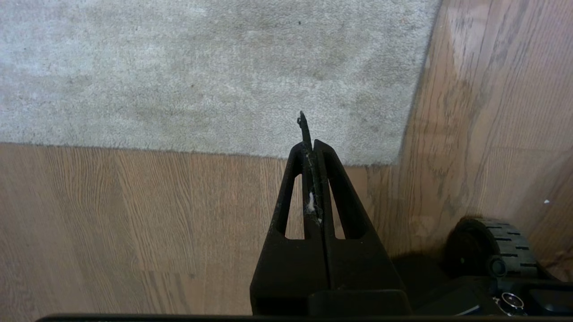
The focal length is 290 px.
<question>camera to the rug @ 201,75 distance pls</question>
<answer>roughly 42.9 cm</answer>
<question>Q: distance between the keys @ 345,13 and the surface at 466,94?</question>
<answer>not found</answer>
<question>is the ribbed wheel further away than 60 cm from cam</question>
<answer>no</answer>
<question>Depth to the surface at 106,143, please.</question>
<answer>roughly 48.5 cm</answer>
